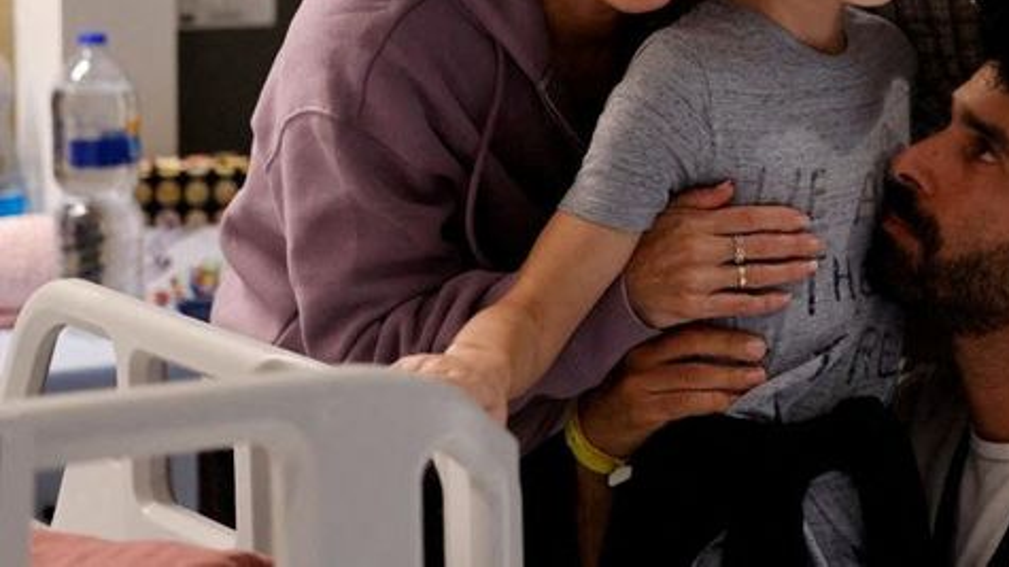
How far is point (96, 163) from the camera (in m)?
3.490
